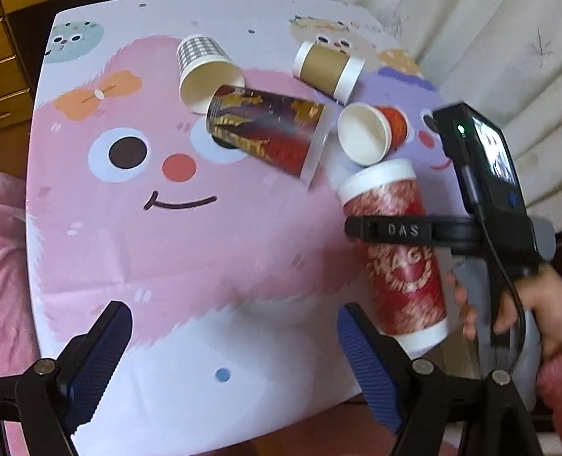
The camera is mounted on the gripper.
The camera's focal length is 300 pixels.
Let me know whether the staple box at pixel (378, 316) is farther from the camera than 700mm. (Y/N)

I can't tell, because I don't see any staple box.

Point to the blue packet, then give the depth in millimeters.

This image doesn't seem to have a blue packet in it.

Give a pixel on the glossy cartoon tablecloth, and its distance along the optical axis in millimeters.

(145, 252), 290mm

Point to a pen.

This photo doesn't show any pen.

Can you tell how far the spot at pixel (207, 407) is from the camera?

Looking through the camera, the spot at pixel (207, 407) is about 250mm away.

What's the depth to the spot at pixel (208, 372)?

The photo places the spot at pixel (208, 372) at a depth of 265mm.

